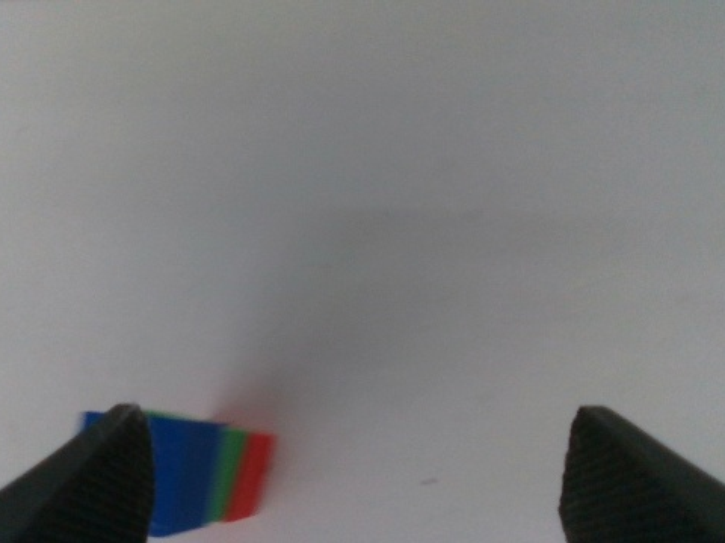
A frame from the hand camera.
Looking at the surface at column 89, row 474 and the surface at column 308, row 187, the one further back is the surface at column 308, row 187.
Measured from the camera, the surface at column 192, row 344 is 47.4 centimetres away.
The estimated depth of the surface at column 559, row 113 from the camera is 47.2 centimetres.
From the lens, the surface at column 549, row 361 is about 43.3 centimetres away.
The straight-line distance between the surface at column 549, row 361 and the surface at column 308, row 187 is 20.1 centimetres.
